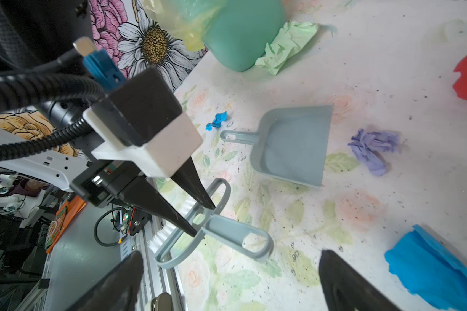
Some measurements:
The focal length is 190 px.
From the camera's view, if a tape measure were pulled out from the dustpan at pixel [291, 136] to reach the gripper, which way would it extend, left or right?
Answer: left
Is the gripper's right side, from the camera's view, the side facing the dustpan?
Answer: yes
